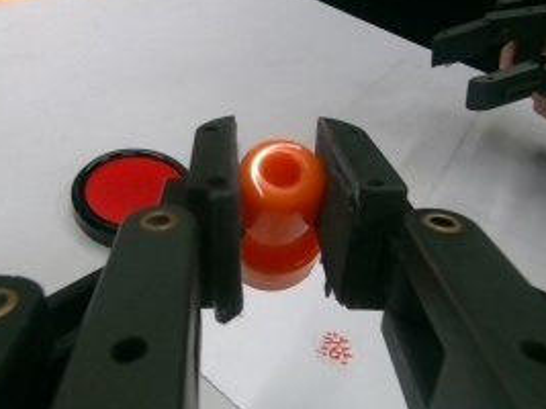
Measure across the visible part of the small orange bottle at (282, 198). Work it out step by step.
Real span ≈ 3.5 cm
Edges: (282, 140), (282, 289)
Span in the image = 289 - 140 = 149 px
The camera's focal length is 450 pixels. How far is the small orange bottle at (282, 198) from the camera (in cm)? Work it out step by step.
Depth = focal length * real span / span in the image = 450 * 3.5 / 149 = 10.6 cm
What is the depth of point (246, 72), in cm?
38.6
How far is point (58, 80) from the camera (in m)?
0.323
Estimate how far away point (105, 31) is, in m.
0.387
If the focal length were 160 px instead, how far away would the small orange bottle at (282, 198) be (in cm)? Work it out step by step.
Depth = focal length * real span / span in the image = 160 * 3.5 / 149 = 3.8 cm
